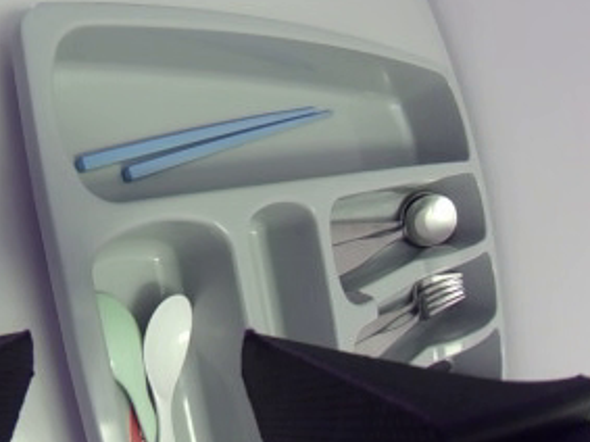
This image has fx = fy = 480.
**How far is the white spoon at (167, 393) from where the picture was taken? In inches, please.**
7

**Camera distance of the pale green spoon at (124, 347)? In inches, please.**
7

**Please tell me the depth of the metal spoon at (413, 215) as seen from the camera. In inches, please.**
15

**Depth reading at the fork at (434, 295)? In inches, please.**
15

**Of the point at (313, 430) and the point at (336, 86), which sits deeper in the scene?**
point at (336, 86)

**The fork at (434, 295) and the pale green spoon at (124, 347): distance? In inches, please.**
11

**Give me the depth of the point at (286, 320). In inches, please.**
9

